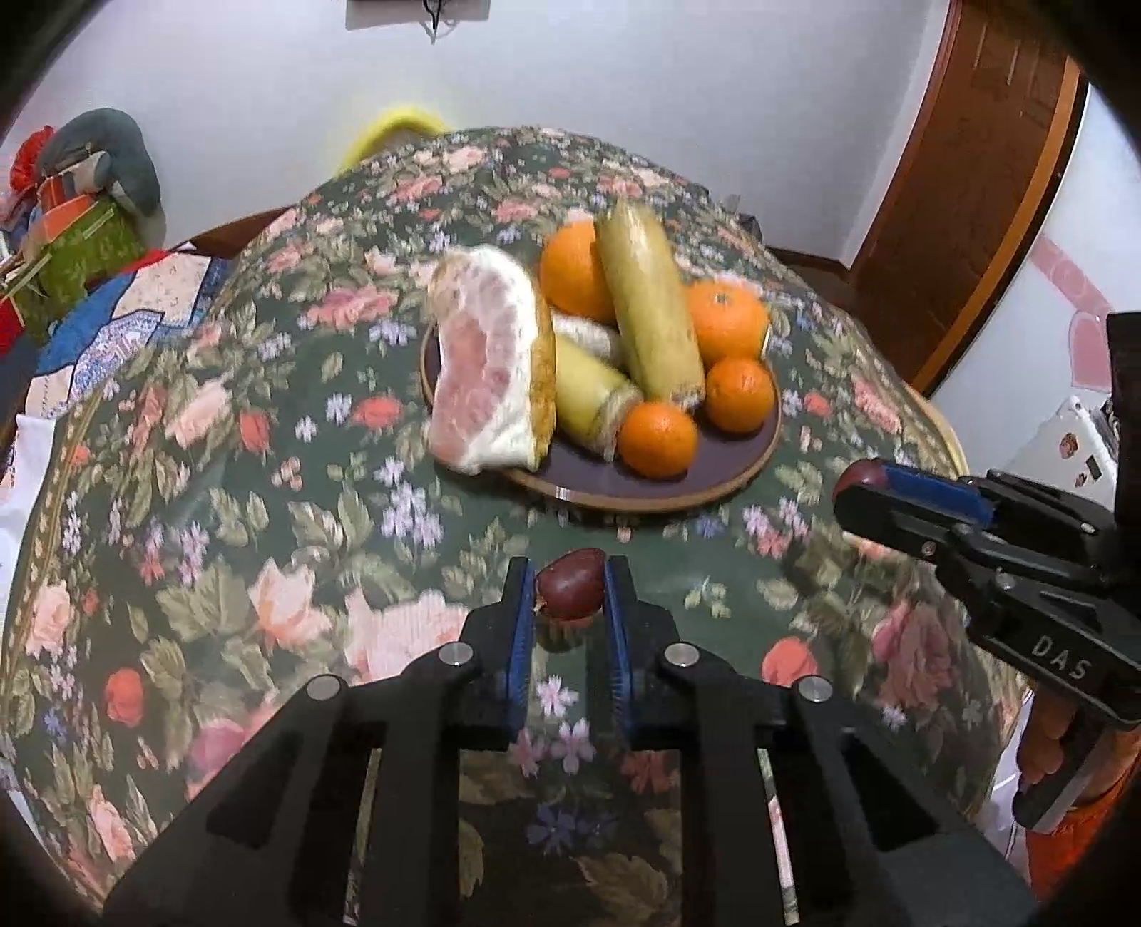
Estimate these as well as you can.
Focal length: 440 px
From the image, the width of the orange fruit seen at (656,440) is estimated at three centimetres.
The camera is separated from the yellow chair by ninety-five centimetres.
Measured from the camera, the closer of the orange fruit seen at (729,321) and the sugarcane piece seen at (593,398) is the sugarcane piece.
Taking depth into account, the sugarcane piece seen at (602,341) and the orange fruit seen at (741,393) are eight centimetres apart.
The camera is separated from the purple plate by nineteen centimetres.
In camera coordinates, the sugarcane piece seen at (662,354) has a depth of nineteen centimetres.
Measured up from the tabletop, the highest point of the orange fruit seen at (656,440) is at three centimetres.
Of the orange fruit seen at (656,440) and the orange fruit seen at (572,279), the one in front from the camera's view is the orange fruit seen at (656,440).
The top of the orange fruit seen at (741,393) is four centimetres above the tabletop.
